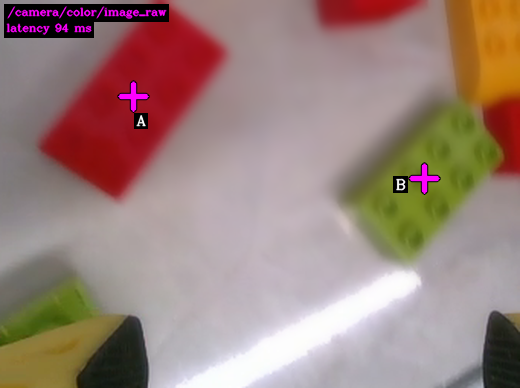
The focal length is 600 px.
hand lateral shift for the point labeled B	0.04 m to the right
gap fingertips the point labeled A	0.13 m
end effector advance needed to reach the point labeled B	0.13 m
